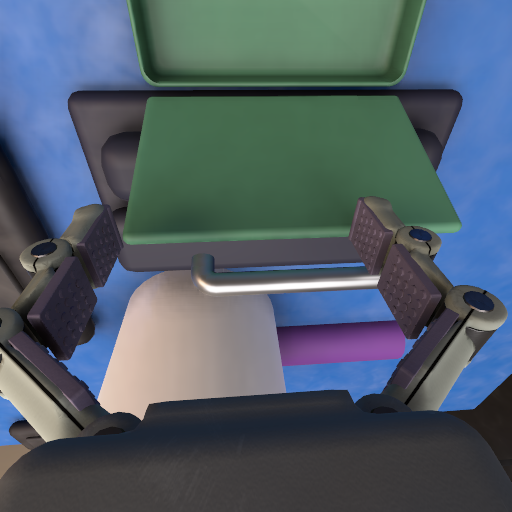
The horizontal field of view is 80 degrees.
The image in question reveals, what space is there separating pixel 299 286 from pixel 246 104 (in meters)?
0.13

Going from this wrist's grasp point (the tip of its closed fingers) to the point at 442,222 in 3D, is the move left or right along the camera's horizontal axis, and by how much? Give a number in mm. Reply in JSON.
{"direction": "right", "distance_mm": 106}

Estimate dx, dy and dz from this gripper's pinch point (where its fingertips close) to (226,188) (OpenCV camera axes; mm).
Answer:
(-8, -21, 28)

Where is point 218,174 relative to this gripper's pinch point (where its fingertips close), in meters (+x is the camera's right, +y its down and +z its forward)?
(-0.013, -0.030, 0.033)

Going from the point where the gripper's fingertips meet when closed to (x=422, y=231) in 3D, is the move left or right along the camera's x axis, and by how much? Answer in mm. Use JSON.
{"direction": "right", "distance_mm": 70}

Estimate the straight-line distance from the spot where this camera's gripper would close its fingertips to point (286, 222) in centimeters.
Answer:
3.0

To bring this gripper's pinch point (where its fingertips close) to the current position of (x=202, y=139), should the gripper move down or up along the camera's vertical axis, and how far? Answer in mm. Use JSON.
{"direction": "up", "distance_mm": 55}

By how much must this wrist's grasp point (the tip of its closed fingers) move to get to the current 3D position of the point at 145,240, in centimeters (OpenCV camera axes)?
(-4.6, 0.8, 1.2)

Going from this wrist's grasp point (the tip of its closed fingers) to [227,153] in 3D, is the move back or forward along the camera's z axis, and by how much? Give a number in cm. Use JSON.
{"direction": "forward", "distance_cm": 4.2}

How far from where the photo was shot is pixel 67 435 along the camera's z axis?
6.5 centimetres

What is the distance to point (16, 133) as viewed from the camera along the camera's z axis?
0.24 metres

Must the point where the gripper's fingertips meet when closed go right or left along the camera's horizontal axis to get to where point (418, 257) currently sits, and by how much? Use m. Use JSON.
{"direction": "right", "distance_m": 0.063}

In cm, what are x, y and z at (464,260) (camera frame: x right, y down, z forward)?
(25.5, 0.5, 37.2)

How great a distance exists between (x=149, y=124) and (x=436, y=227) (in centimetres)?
17.8

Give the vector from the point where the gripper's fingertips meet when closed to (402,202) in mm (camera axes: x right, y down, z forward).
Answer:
(88, -13, 27)

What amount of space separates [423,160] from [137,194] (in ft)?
0.55

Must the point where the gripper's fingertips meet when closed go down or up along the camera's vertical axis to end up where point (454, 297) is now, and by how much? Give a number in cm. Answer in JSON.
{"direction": "down", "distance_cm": 2.8}

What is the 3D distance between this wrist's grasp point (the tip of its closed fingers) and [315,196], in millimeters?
52

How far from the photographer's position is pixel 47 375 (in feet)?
0.23

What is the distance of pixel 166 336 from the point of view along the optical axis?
0.896 feet
